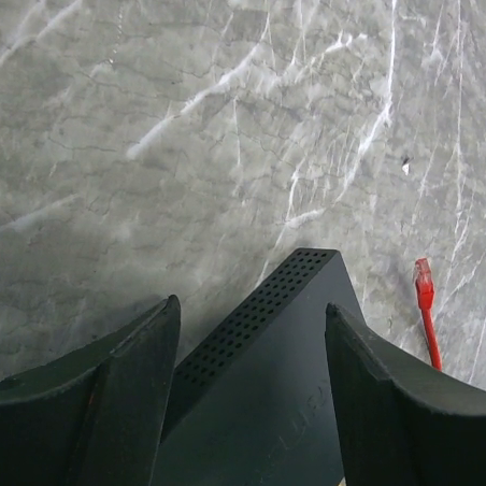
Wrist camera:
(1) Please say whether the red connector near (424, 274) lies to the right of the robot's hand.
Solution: Yes
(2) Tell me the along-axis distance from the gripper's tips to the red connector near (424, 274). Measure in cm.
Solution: Roughly 10.0 cm
